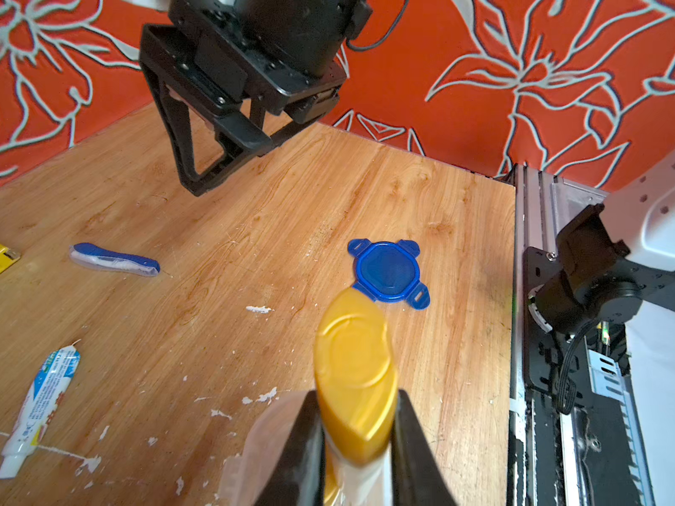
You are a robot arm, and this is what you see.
Query: Which is more close to camera, the point at <107, 199> or the point at <235, 274>?
a) the point at <107, 199>
b) the point at <235, 274>
Result: b) the point at <235, 274>
Query: I need to know: is the point at <456, 456> nearer the camera than the point at <463, 85> is?
a) No
b) Yes
Result: b) Yes
Query: Which has the lower depth value, the point at <152, 189> or the point at <168, 367>?
a) the point at <168, 367>
b) the point at <152, 189>
Result: a) the point at <168, 367>
Query: Camera distance of the point at <301, 232>?
a) 31.5 inches
b) 61.3 inches
c) 119.4 inches
d) 16.2 inches
Result: d) 16.2 inches
Query: How far would I have to move to get from the point at <107, 199> to the point at <301, 232> in a straight line?
a) 11.0 inches
b) 5.2 inches
Result: a) 11.0 inches
